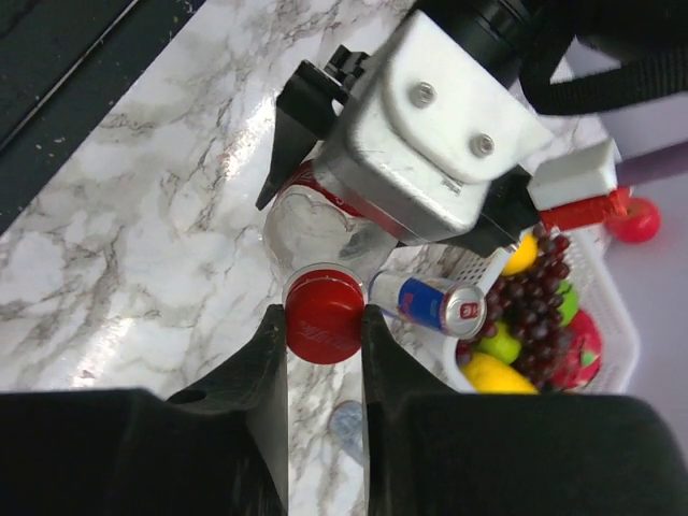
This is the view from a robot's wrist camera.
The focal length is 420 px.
Relative to the small round red plastic cap at x=326, y=300, does the yellow fruit at x=527, y=255 belong to the foreground or the background of the shot?
the background
From the viewpoint of someone looking back toward the camera, is the yellow fruit at x=527, y=255 right of the small round red plastic cap at x=326, y=300?
no
If this photo were mirrored by mistake, on which side of the small round red plastic cap at x=326, y=300 would the yellow fruit at x=527, y=255 appear, left or right?
left
Which of the small round red plastic cap at x=326, y=300 or the yellow fruit at x=527, y=255 could the wrist camera touch with a longer straight move?
the yellow fruit
